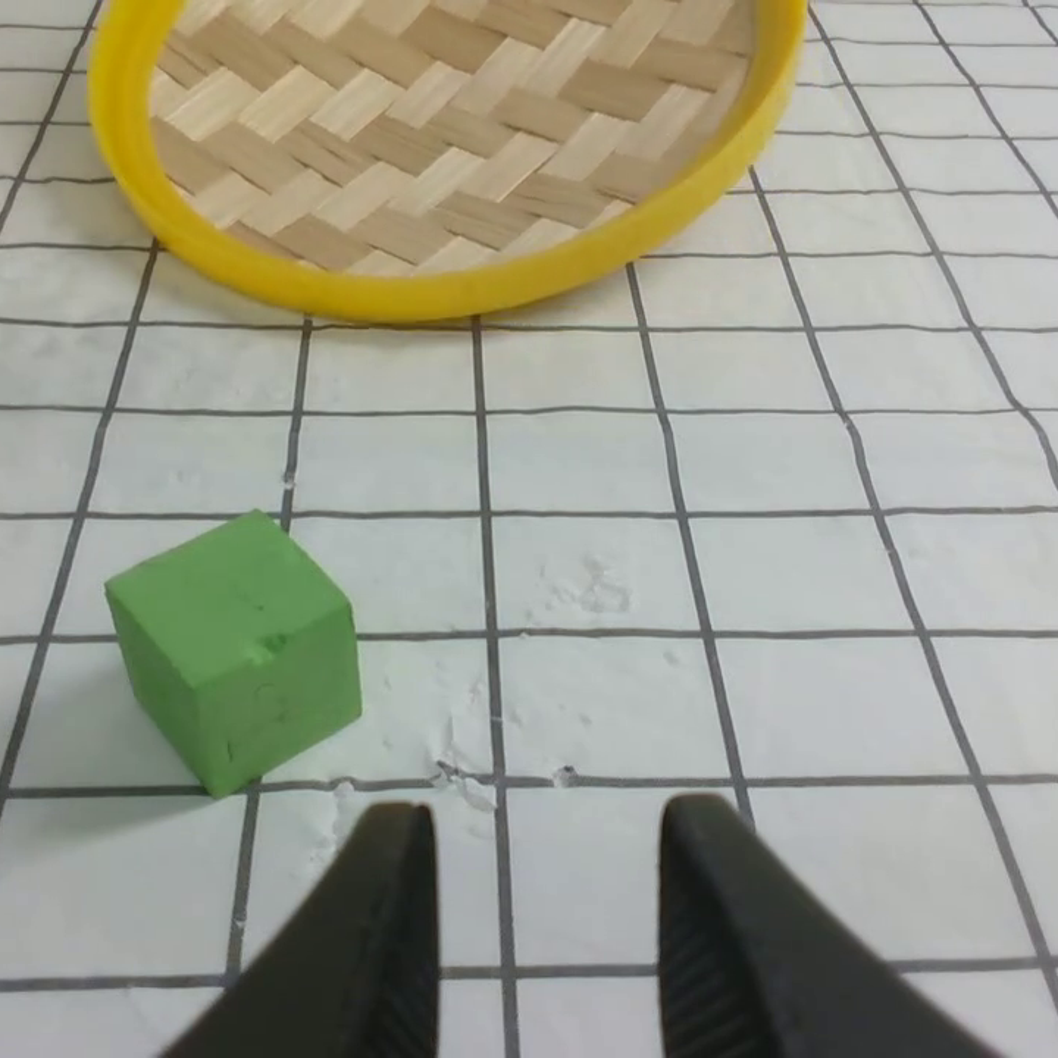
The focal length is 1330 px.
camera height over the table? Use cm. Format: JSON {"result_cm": 21.4}
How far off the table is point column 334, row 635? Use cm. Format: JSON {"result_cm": 3.0}
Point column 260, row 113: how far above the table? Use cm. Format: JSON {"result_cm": 2.1}
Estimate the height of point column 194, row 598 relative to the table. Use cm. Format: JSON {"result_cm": 3.7}
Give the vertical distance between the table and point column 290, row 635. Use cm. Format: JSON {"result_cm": 3.5}
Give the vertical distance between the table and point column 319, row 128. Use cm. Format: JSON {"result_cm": 2.0}
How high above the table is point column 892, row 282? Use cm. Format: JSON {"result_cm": 0.0}
